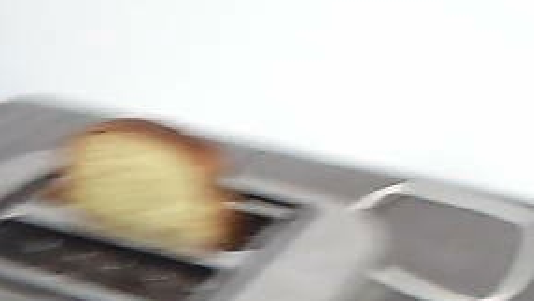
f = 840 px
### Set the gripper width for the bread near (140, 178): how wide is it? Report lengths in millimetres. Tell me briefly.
To grasp the bread near (140, 178), the gripper must open about 61 mm.

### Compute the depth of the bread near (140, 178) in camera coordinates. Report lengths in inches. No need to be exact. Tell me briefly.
The range from the camera to the bread near (140, 178) is 18 in.

